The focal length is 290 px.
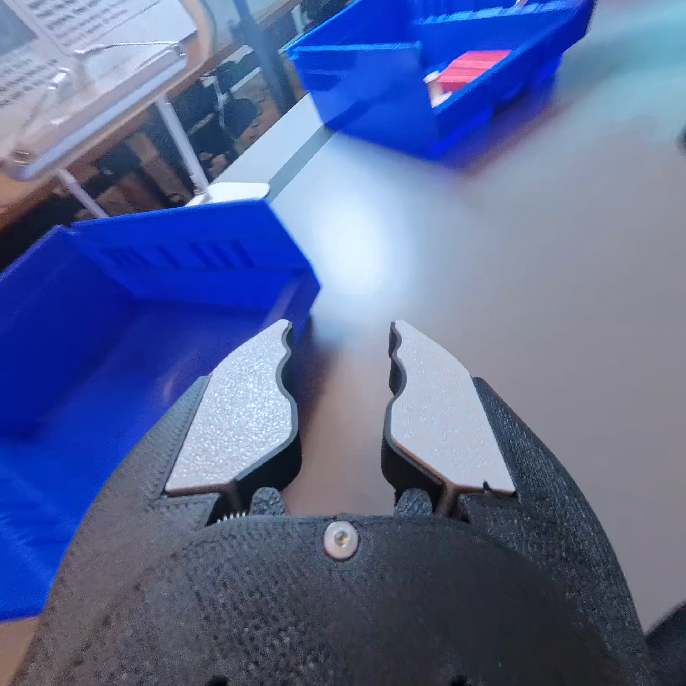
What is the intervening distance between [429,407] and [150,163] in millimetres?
2138

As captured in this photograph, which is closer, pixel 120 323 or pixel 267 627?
pixel 267 627

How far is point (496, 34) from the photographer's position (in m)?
0.358

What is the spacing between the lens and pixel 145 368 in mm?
292

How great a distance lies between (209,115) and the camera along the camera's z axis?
69.64 inches

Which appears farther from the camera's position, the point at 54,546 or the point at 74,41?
the point at 74,41

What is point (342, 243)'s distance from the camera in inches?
11.72

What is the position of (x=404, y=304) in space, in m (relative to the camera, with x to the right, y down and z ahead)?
(0.049, -0.031, 0.230)

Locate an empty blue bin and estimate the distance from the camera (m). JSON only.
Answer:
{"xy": [185, 237], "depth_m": 0.235}

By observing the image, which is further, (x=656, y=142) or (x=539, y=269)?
(x=656, y=142)

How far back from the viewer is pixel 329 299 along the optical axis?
260 mm

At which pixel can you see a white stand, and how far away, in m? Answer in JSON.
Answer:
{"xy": [93, 74], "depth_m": 0.272}

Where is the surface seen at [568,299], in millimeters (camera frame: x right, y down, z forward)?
(147, -28, 188)

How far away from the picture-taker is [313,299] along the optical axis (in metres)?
0.224

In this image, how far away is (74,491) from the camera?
21.2 cm

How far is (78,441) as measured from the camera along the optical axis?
26.4 centimetres

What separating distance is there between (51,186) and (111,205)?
0.503 meters

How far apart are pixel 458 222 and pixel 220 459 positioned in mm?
268

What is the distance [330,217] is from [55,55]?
27.6 centimetres
